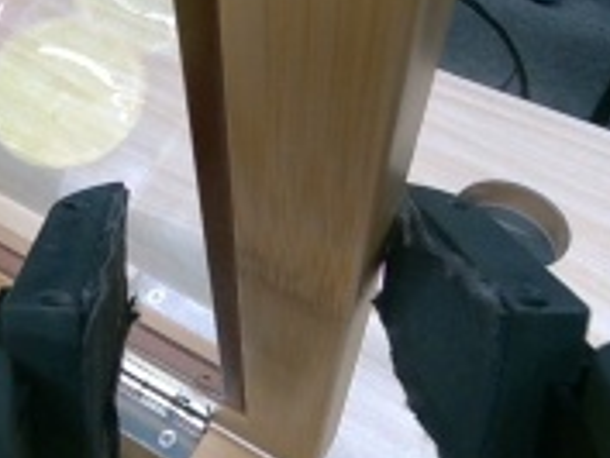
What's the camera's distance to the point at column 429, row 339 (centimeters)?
8.6 cm.

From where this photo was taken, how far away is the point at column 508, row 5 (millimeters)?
1575 mm.

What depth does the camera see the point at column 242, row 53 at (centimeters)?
6.8 cm.

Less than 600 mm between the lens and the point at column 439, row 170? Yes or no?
Yes.

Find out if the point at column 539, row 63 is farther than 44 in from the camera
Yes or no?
Yes.

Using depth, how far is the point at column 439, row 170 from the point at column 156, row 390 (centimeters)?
20.8 cm.

